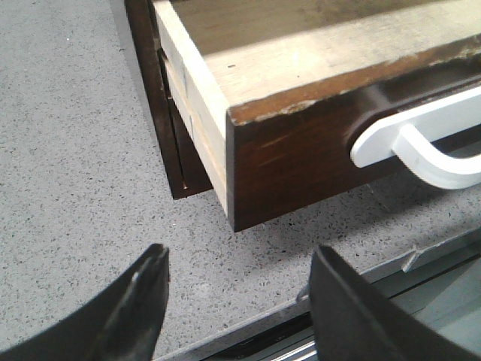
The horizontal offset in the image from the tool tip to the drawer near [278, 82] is 3 cm right.
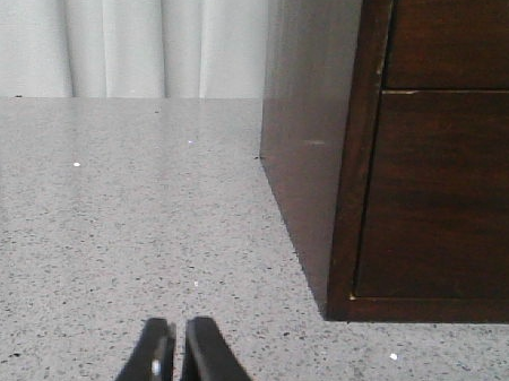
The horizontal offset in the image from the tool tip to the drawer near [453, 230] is 13 cm right.
